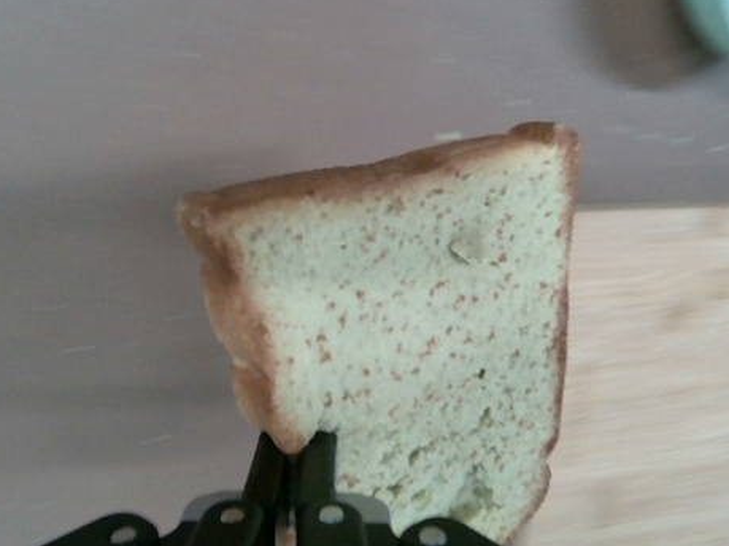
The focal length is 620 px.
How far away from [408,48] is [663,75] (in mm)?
140

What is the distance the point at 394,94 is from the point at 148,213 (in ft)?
0.414

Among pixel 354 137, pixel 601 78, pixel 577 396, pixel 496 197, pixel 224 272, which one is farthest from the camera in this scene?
pixel 577 396

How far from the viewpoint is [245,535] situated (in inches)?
4.44

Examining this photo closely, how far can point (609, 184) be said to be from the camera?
0.331 meters

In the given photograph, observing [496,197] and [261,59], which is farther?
[261,59]

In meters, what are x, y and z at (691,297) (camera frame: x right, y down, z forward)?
(0.184, 0.014, 0.352)

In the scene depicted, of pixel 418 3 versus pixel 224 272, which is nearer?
pixel 224 272

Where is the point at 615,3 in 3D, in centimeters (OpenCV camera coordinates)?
(12.4, -13.3, 30.0)

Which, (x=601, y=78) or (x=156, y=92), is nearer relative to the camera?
(x=156, y=92)

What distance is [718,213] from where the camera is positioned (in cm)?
34.0

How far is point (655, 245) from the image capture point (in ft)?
1.101

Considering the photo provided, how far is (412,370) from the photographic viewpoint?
16.2 cm

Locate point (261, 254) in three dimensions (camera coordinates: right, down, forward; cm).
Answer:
(-2.2, -0.4, 13.1)

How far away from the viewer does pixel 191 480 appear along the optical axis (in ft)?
1.052

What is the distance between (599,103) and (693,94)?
56 millimetres

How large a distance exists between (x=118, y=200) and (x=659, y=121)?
27.7 cm

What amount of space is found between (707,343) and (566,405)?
9.3 cm

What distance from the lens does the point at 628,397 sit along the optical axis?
0.363 meters

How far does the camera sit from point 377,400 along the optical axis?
0.158 metres

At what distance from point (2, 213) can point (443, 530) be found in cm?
23.5

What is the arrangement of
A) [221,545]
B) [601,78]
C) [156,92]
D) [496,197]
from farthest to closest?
1. [601,78]
2. [156,92]
3. [496,197]
4. [221,545]

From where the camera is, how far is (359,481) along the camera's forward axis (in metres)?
0.163
